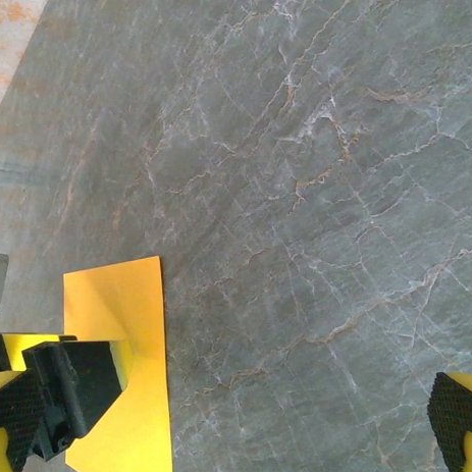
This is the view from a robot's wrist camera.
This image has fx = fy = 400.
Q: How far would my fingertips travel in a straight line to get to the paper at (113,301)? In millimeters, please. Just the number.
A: 263
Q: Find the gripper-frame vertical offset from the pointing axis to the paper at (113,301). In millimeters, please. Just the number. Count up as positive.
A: -119
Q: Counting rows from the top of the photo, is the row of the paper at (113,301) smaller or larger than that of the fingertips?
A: smaller
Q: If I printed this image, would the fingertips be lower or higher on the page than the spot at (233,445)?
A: higher
